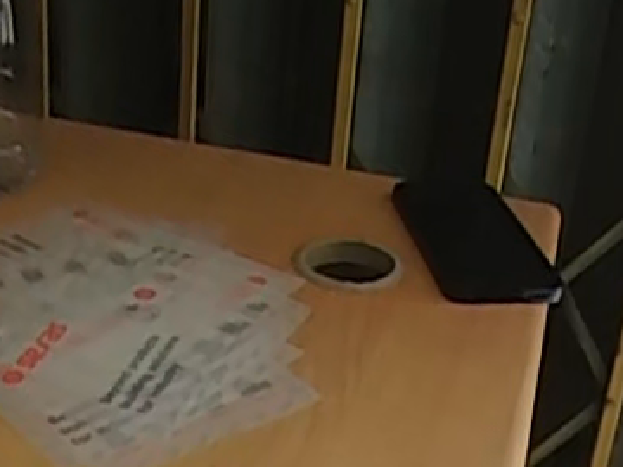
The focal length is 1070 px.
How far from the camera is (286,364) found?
1.827 feet

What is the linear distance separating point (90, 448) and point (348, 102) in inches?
23.80

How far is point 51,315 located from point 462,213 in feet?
0.994

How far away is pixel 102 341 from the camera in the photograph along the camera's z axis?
1.828ft

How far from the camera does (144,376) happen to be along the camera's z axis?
535 mm

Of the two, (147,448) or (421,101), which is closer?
(147,448)

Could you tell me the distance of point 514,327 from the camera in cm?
62.2

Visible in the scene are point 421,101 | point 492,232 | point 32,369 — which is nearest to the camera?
point 32,369

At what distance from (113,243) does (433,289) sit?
0.195 m

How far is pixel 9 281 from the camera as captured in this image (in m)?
0.605

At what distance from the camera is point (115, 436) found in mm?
495

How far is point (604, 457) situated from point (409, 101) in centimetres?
44.7

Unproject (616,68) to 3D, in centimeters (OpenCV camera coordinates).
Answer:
(33.1, -17.9, 114.3)

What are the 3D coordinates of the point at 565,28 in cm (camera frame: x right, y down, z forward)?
(24.3, -19.7, 101.4)

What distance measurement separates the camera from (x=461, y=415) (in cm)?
53.4

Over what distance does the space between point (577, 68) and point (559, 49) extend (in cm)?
4.6

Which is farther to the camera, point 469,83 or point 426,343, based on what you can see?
point 469,83

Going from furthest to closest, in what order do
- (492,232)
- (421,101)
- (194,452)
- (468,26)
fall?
1. (421,101)
2. (468,26)
3. (492,232)
4. (194,452)

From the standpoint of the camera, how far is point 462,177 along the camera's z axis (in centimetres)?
111.8

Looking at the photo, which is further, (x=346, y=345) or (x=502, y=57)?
(x=502, y=57)

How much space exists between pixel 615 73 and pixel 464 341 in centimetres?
64.8

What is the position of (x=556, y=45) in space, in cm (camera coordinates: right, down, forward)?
(23.6, -18.1, 102.1)

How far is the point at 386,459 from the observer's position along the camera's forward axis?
493mm
